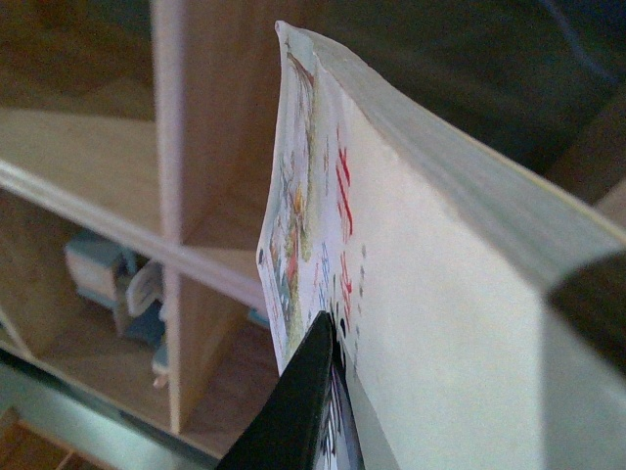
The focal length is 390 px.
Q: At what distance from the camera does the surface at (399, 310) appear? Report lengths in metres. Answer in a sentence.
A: From the lens, the surface at (399, 310) is about 0.066 m away.
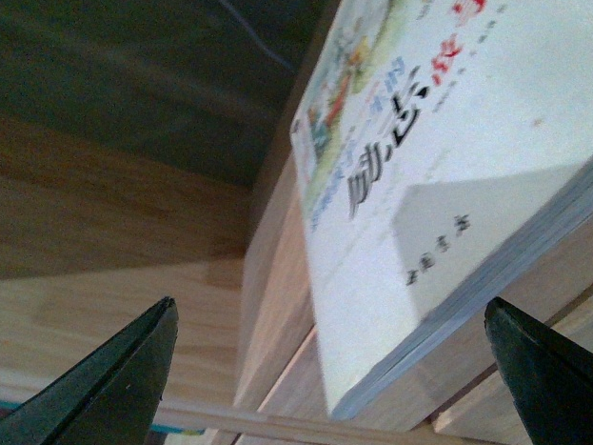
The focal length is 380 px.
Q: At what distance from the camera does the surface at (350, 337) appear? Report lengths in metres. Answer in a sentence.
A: From the lens, the surface at (350, 337) is about 0.118 m away.
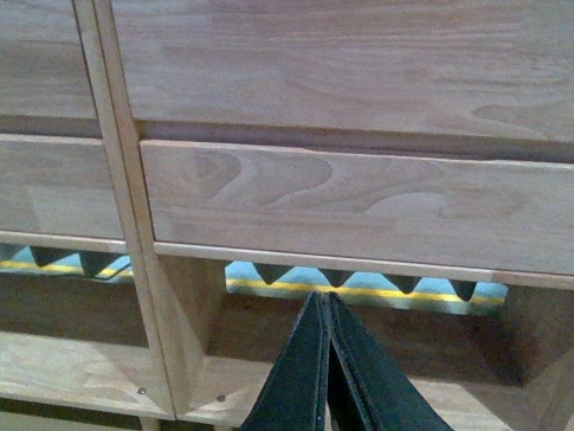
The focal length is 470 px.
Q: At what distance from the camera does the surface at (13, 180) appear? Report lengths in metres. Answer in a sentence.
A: From the lens, the surface at (13, 180) is about 0.544 m away.
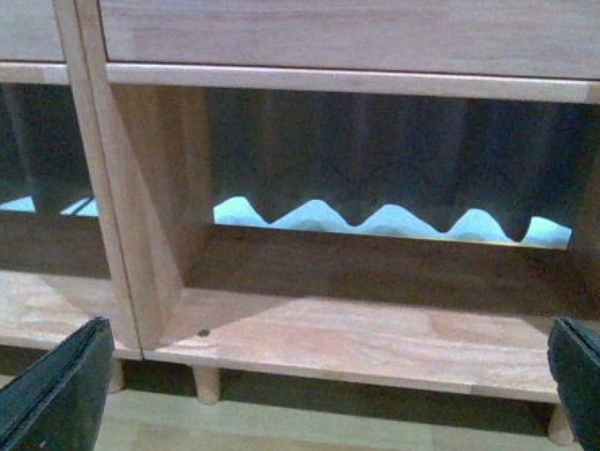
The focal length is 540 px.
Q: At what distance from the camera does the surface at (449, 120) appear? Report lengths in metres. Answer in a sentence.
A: From the lens, the surface at (449, 120) is about 0.807 m away.
